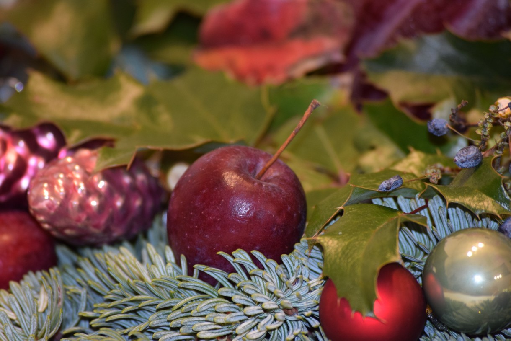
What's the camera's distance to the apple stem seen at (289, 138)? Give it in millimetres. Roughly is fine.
213
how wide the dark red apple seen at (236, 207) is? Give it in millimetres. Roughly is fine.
44
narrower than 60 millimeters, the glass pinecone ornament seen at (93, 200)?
yes
